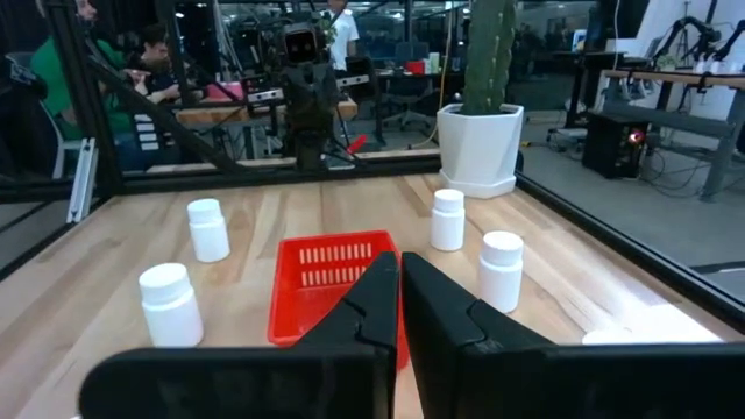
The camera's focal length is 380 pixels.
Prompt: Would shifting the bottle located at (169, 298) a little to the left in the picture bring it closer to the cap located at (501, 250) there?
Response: No

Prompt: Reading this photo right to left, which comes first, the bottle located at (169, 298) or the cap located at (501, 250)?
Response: The cap

